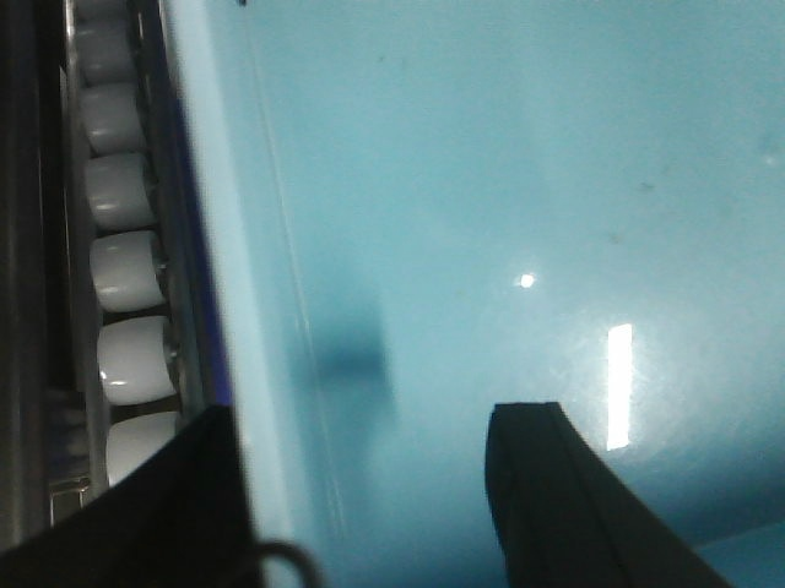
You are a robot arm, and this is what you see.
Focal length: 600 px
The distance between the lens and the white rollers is 248 mm.
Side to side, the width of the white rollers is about 26 mm.
